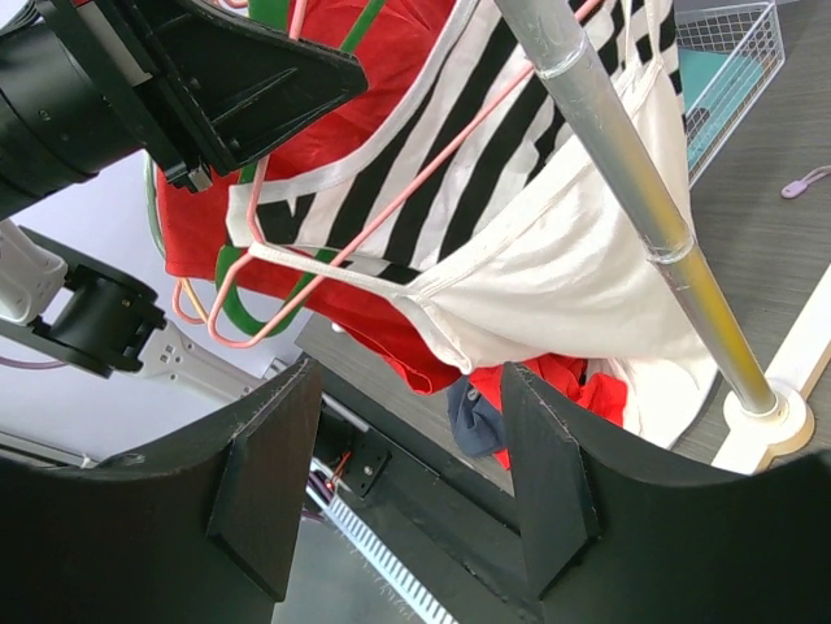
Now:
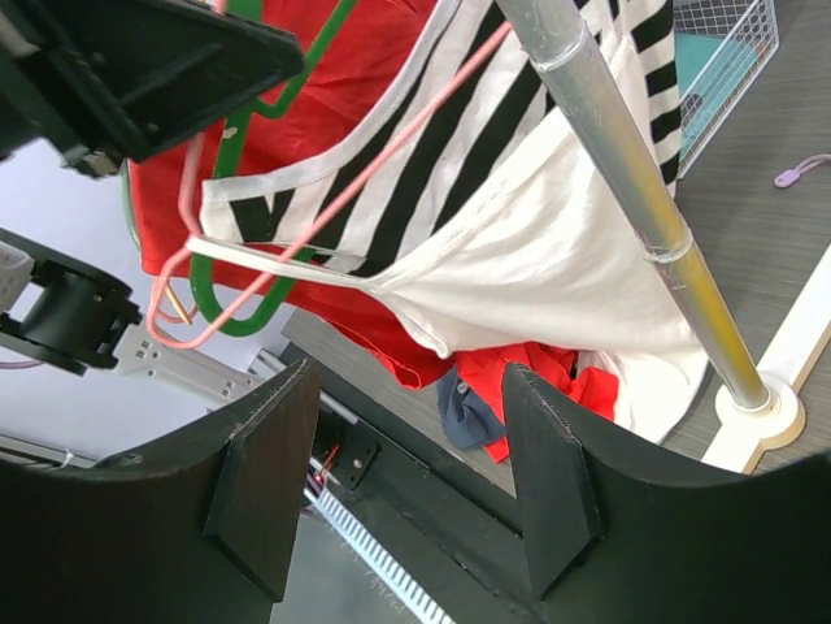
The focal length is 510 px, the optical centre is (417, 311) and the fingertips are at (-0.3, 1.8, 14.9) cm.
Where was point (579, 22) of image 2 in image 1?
[579, 32]
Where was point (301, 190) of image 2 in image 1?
[322, 194]
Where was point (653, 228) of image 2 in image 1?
[654, 228]
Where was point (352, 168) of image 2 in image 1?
[369, 173]
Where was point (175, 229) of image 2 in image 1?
[199, 232]
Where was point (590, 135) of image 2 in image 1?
[591, 138]
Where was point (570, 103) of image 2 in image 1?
[572, 108]
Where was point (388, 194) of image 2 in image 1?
[403, 198]
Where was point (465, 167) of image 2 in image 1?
[476, 171]
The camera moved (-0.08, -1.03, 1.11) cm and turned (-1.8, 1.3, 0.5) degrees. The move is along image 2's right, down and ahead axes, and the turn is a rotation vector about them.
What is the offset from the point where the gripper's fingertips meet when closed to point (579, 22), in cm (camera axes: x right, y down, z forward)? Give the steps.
Match in image 1: (579, 32)
Lens distortion: small
Without the rotation = (579, 32) rotated by (1.8, -1.3, -0.5) degrees = (567, 11)
Shift in x = 567 - 579 = -12 px
Pixels from centre = 567 - 417 = 150 px
Depth = (focal length × move right - pixels from centre × move ahead) / shift = (510 × (-0.08) - 150 × 1.11) / (-12) = (-40.8 - 166.5) / (-12) = -207.3 / (-12) = 17.3 cm
Right of the camera = (x - centre x) × depth / focal length = (579 - 417) × 17.3 / 510 = 5.5 cm
Down from the camera = (y - centre y) × depth / focal length = (22 - 311) × 17.3 / 510 = -9.8 cm
Offset = (right, down, depth) - fingertips = (5.5, -9.8, 17.3) - (-0.3, 1.8, 14.9) = (5.8, -11.6, 2.4) cm
Between the fingers? no
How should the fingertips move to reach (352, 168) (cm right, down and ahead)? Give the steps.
Match in image 1: (369, 173)
Lens distortion: small
Without the rotation = (369, 173) rotated by (1.8, -1.3, -0.5) degrees = (356, 156)
Shift in y = 156 - 168 = -12 px
Pixels from centre = 156 - 311 = -155 px
Depth = (focal length × move down - pixels from centre × move ahead) / shift = (510 × (-1.03) - (-155) × 1.11) / (-12) = (-525.3 - (-172.05)) / (-12) = -353.25 / (-12) = 29.4 cm
Right of the camera = (x - centre x) × depth / focal length = (352 - 417) × 29.4 / 510 = -3.7 cm
Down from the camera = (y - centre y) × depth / focal length = (168 - 311) × 29.4 / 510 = -8.2 cm
Offset = (right, down, depth) - fingertips = (-3.7, -8.2, 29.4) - (-0.3, 1.8, 14.9) = (-3.4, -10.0, 14.5) cm
Between the fingers? no
